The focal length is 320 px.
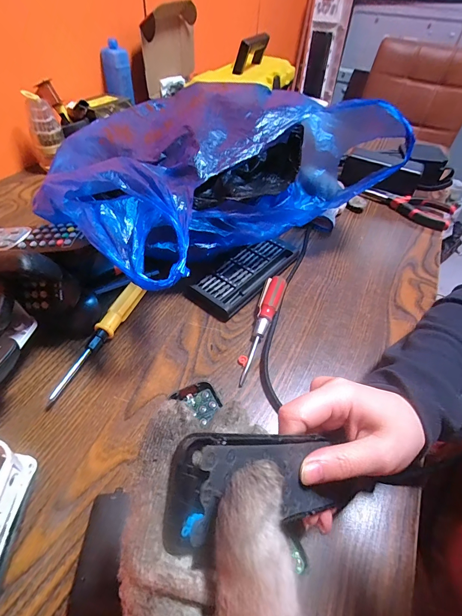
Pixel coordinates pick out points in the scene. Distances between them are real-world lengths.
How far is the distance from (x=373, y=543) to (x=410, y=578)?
0.029m

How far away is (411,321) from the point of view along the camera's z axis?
374 millimetres

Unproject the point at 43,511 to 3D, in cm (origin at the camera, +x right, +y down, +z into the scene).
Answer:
(-13.6, 14.7, 22.9)

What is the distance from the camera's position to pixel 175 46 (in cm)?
75.2

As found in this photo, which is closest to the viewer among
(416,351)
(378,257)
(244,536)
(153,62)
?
(244,536)

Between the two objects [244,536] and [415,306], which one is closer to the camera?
[244,536]

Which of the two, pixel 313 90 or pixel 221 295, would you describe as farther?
pixel 313 90

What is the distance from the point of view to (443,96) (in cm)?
87.8

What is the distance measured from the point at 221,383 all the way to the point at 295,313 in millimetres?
127

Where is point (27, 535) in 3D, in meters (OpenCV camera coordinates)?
(-0.141, 0.157, 0.219)

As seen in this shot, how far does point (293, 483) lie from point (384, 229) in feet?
1.473

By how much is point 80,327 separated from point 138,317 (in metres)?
0.060

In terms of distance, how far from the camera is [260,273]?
1.311 feet

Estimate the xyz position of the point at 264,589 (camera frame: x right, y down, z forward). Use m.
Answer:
(0.011, 0.094, 0.105)

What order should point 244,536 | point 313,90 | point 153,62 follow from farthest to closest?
point 313,90 > point 153,62 > point 244,536

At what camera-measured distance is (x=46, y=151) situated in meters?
0.528

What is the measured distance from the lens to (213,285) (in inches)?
14.91

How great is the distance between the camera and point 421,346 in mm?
278

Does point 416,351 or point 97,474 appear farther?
point 416,351

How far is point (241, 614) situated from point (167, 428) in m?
0.066

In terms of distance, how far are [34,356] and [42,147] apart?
1.305ft

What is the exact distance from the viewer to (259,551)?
0.109 metres

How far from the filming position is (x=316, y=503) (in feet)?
0.616
